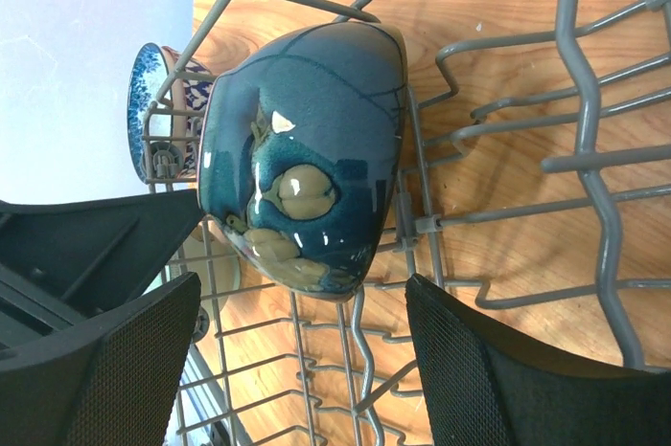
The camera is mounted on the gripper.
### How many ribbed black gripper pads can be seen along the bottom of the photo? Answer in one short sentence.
There are two ribbed black gripper pads.

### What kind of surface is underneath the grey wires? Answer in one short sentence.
A light brown wood-grain surface is under the grey wires.

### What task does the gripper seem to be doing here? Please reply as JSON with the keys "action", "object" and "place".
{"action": "handling a dish, either picking it up or putting it down", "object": "glossy dark blue dish with beige patches", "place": "grey wire rack"}

### Grasp planning: width of the bowl at (309, 163)? In cm, please.
Probably around 7.2 centimeters.

